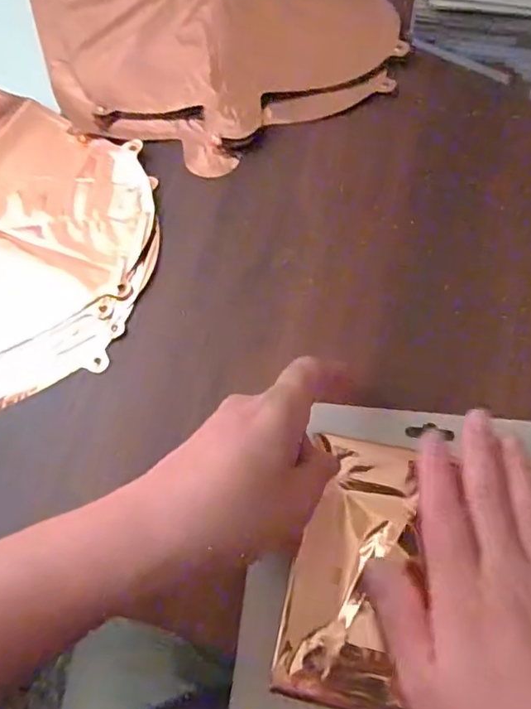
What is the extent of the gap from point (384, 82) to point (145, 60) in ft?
0.651

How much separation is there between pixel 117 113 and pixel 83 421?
24.1 centimetres

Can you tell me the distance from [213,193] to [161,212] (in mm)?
39

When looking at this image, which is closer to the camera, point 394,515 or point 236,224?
point 394,515

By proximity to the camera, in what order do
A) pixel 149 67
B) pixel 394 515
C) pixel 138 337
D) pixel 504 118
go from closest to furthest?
pixel 394 515 → pixel 138 337 → pixel 504 118 → pixel 149 67

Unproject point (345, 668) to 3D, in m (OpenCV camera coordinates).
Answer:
(0.035, 0.137, 0.248)

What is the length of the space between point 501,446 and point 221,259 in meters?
0.213

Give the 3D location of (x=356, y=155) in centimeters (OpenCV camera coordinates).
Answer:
(6.6, -14.4, 40.9)

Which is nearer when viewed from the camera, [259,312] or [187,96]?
[259,312]

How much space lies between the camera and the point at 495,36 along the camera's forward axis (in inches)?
16.71

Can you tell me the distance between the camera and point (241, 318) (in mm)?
374

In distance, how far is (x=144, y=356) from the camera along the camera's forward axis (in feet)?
1.202

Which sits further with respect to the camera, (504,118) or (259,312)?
(504,118)

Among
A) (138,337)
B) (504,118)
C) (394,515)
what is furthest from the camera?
(504,118)

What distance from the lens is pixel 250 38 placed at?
462 mm

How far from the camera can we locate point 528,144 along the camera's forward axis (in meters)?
0.405

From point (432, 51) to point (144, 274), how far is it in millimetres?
276

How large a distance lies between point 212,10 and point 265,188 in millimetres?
201

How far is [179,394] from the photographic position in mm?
356

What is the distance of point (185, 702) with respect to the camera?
0.766 ft

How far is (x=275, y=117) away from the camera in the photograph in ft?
1.388

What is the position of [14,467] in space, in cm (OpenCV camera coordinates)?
(-15.0, 6.8, 34.8)

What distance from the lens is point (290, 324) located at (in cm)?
36.9
